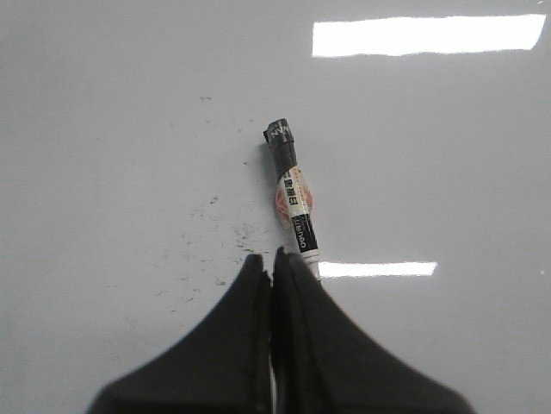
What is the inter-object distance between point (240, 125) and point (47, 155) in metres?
0.163

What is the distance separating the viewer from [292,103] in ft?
1.222

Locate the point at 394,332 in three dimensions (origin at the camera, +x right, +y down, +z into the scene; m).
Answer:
(0.092, 0.112, 0.329)

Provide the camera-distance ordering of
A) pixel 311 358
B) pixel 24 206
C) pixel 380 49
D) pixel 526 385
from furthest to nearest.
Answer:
pixel 380 49 > pixel 24 206 > pixel 526 385 > pixel 311 358

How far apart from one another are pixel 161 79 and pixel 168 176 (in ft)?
0.291

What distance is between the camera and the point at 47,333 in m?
0.324

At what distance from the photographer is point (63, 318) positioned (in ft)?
1.073

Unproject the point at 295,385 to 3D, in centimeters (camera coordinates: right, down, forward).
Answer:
(0.3, 3.4, 7.3)

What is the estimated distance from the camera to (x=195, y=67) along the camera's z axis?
0.378 meters

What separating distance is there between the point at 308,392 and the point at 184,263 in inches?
11.24

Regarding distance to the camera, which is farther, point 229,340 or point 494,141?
point 494,141

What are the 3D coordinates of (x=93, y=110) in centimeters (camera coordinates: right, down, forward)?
(-15.8, -6.6, 36.7)

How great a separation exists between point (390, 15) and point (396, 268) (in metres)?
0.231

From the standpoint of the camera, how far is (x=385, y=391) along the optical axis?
6.0 centimetres

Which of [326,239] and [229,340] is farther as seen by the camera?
[326,239]

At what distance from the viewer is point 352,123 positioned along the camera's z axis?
14.52 inches

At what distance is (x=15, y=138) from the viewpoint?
0.359 m

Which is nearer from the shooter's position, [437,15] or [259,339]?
[259,339]

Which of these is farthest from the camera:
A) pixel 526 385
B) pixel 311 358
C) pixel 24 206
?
pixel 24 206

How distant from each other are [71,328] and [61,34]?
0.254 metres

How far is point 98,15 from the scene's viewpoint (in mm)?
388

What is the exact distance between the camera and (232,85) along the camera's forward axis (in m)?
0.375
